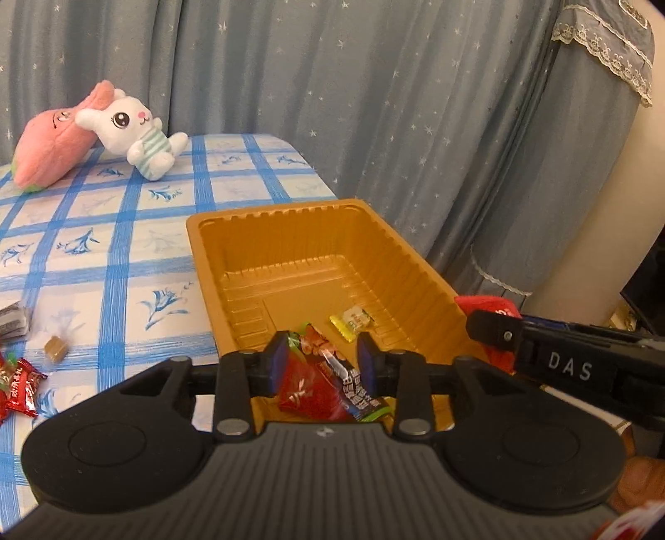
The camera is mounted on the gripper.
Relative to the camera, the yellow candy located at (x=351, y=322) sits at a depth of 29.2 cm.
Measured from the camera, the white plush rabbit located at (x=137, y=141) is 38.4 cm away.
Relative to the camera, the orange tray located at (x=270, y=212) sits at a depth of 32.1 cm.
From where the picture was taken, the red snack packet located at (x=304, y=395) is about 21.6 cm away.
